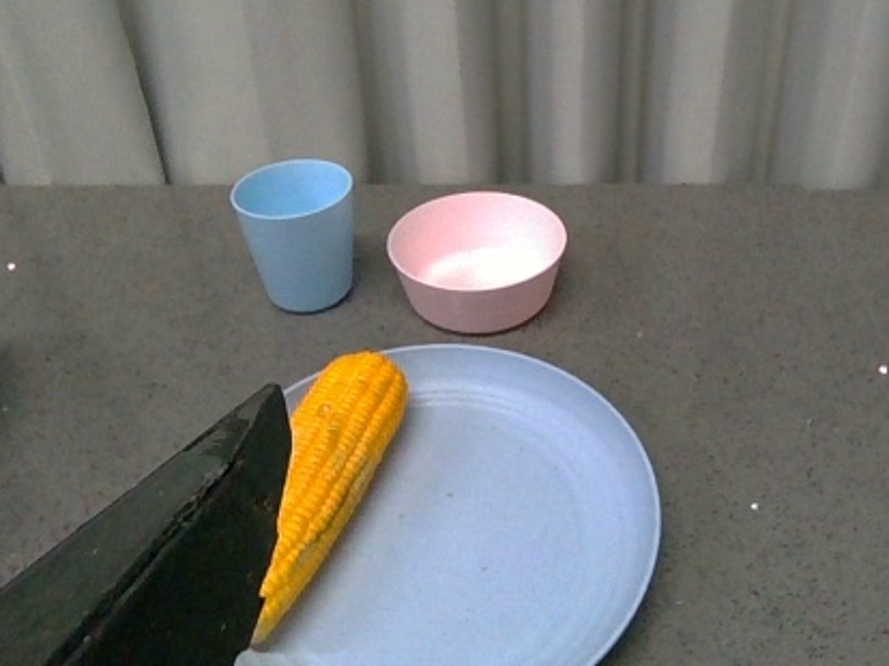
is the plate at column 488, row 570 on the gripper's right side
(Y/N)

N

The corn, relative to the gripper: left side or right side?

left

If we only count the gripper's forward direction, how far is the corn from the fingertips? In cm, please.

around 23.4 centimetres

